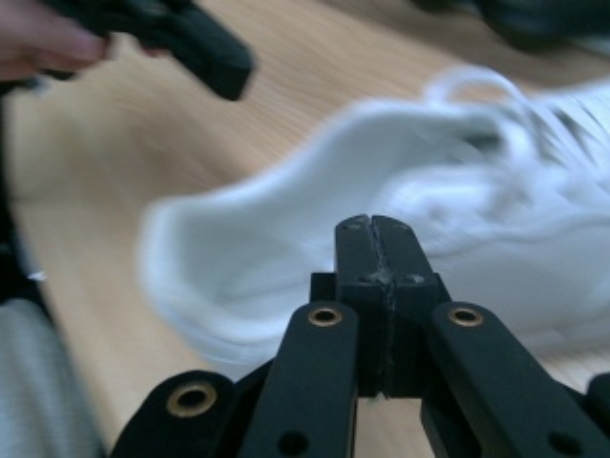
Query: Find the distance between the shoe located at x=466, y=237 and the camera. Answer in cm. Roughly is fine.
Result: About 13 centimetres.
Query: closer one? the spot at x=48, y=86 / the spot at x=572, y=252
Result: The spot at x=572, y=252.
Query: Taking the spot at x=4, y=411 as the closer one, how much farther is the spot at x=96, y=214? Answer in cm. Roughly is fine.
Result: About 9 centimetres.
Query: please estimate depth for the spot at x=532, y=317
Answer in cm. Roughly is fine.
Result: About 15 centimetres.
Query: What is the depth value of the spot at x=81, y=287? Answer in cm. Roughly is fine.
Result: About 31 centimetres.
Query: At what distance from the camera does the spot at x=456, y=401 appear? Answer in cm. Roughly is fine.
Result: About 7 centimetres.
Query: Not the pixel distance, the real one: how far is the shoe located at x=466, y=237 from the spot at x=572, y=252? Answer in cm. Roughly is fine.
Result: About 4 centimetres.
